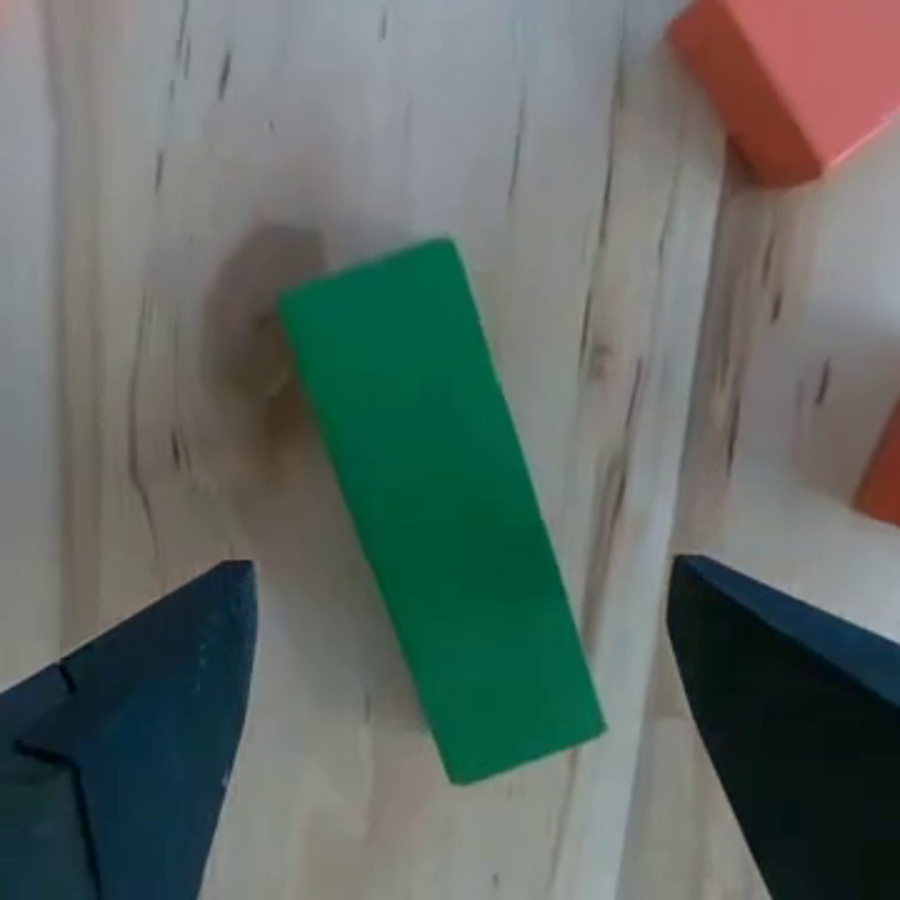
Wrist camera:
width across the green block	2.6 cm
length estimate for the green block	7.6 cm
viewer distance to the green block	11.6 cm
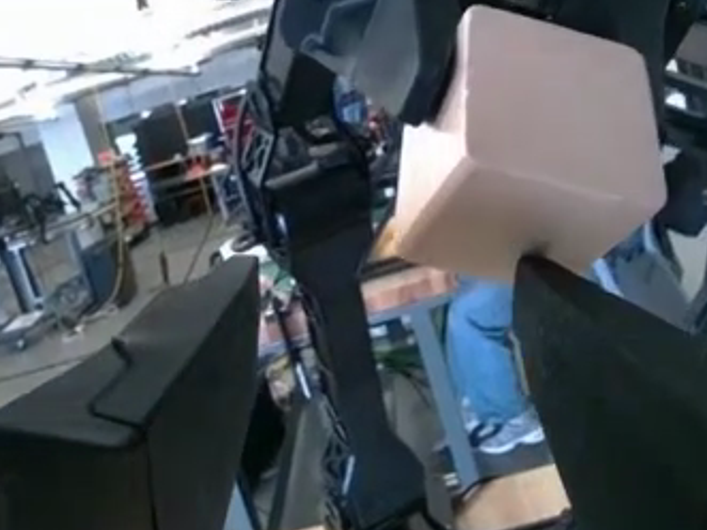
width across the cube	4.0 cm
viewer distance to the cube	9.6 cm
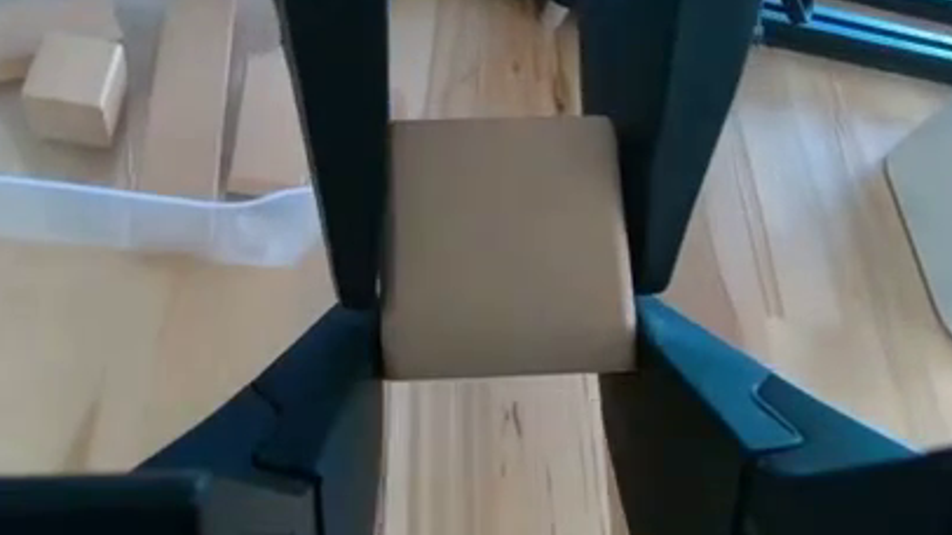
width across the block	2.8 cm
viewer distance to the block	8.8 cm
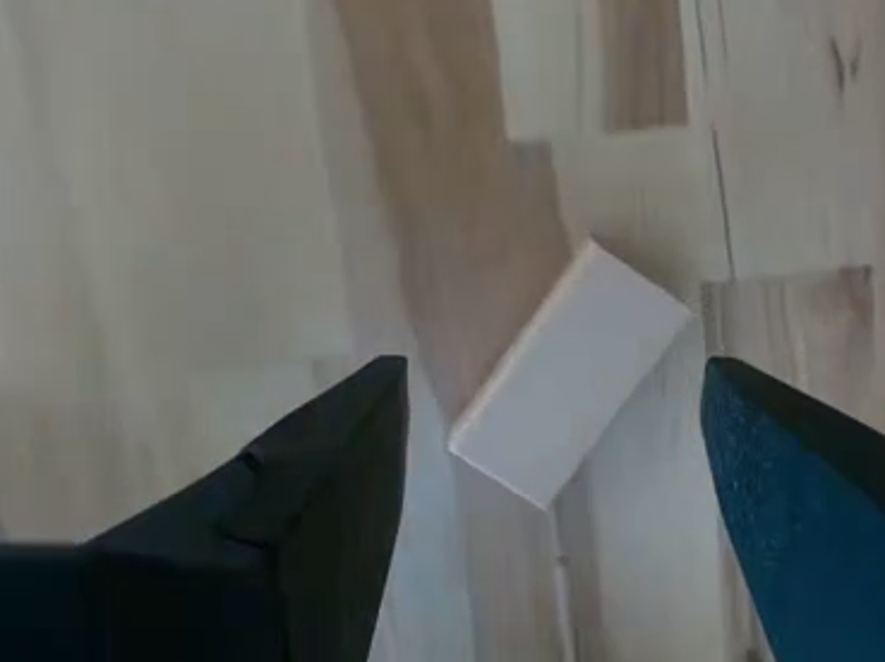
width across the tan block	3.0 cm
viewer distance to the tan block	18.5 cm
